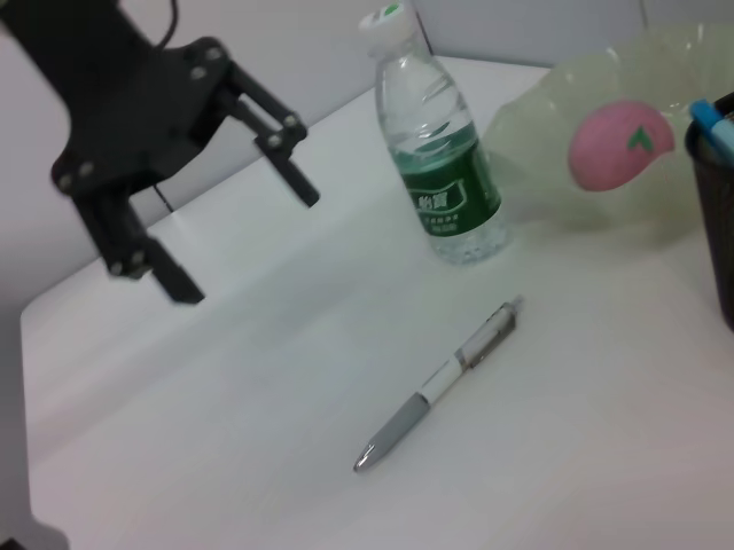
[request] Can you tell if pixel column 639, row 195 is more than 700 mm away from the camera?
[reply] no
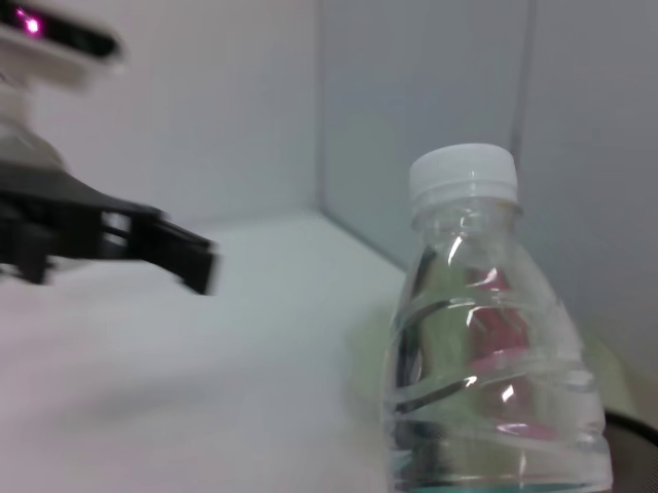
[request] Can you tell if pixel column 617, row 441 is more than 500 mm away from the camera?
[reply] no
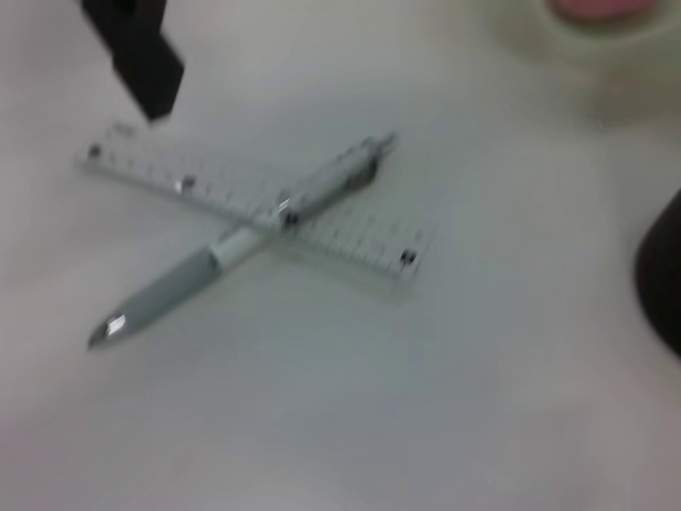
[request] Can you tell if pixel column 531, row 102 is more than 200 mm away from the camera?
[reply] yes
